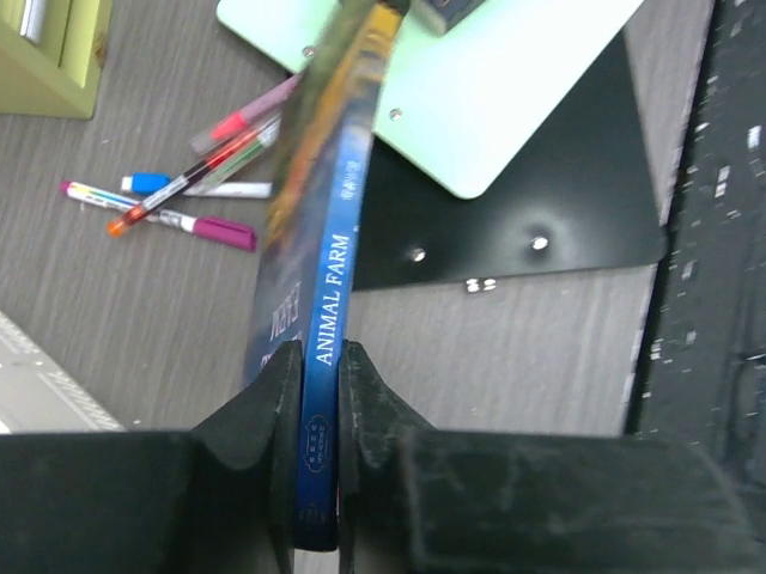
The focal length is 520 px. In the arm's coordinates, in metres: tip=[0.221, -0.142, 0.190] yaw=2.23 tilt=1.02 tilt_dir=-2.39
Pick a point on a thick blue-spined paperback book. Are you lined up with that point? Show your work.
Thick blue-spined paperback book: pixel (332, 191)
Spot straight below the gripper: (359, 357)
Gap right in the image ≈ 0.008 m (measured parallel to the ground, though from here the point appears left of the landing spot)
Gap up in the image ≈ 0.042 m
Image right, in the arm's axes = (cos(yaw), sin(yaw)) = (cos(2.23), sin(2.23)) = (-0.612, 0.790)
Image up, in the arm's axes = (-sin(yaw), cos(yaw)) = (-0.790, -0.612)
Move = gap right · image right + gap up · image up = 0.008 · (-0.612, 0.790) + 0.042 · (-0.790, -0.612) = (-0.038, -0.019) m
Target = tip + move = (0.221, -0.142) + (-0.038, -0.019) = (0.183, -0.161) m
Distance to move = √((-0.038)² + (-0.019)²) = 0.042 m
Lined up (within 0.02 m)? 0.042 ≥ 0.02, so no
